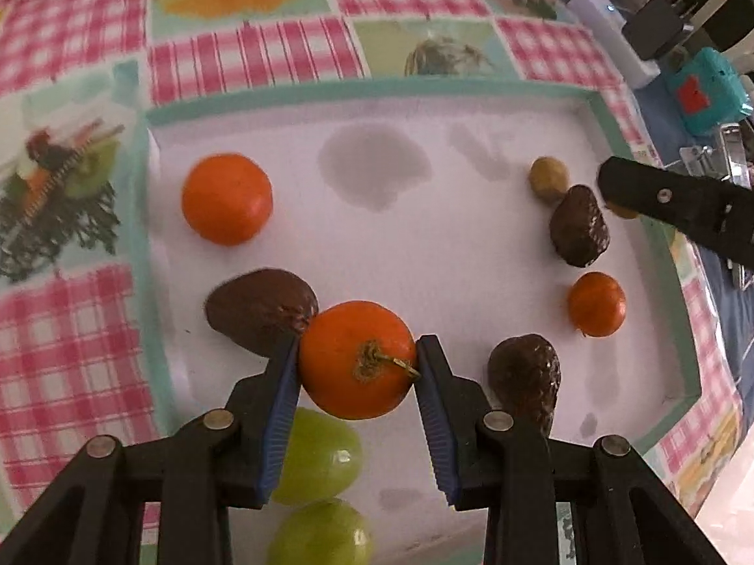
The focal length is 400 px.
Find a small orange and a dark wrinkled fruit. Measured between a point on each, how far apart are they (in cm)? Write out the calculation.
Small orange: at (228, 196), depth ≈ 15.0 cm
Dark wrinkled fruit: at (254, 308), depth ≈ 14.3 cm
Gap across the image ≈ 4.4 cm
Depth gap = 15.0 - 14.3 = 0.7 cm
Distance = √(gap across the image² + depth gap²) = √(4.4² + 0.7²) = 4.5 cm
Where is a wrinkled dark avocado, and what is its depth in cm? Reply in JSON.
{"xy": [579, 231], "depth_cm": 18.7}
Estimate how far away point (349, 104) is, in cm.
19.7
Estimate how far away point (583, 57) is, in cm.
27.9
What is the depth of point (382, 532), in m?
0.146
